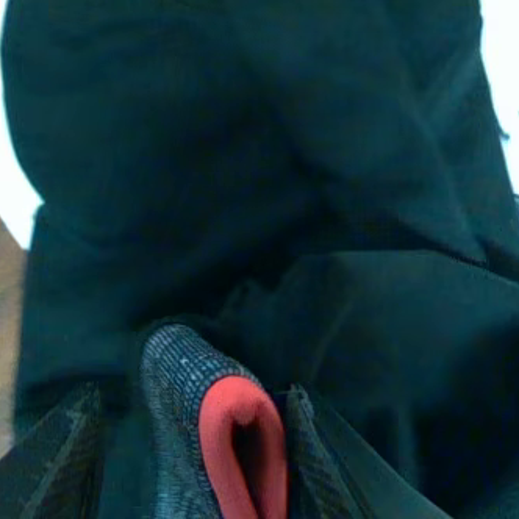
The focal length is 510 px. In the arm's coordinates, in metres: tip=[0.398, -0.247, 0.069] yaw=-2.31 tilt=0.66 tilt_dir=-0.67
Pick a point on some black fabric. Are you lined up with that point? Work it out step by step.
Black fabric: at (252, 121)
Going straight down, the gripper lands at: (192, 421)
Error right in the image ≈ 0.016 m
Error up in the image ≈ 0.085 m
Image right, in the arm's axes = (cos(yaw), sin(yaw)) = (cos(-2.31), sin(-2.31)) = (-0.674, -0.739)
Image up, in the arm's axes = (-sin(yaw), cos(yaw)) = (0.739, -0.674)
Move = error right * image right + error up * image up = 0.016 * (-0.674, -0.739) + 0.085 * (0.739, -0.674) = (0.052, -0.069) m
Target = tip + move = (0.398, -0.247) + (0.052, -0.069) = (0.450, -0.316) m
Distance to move = sqrt(0.052^2 + (-0.069)^2) = 0.086 m
Lined up (within 0.02 m)? 0.086 >= 0.02, so no
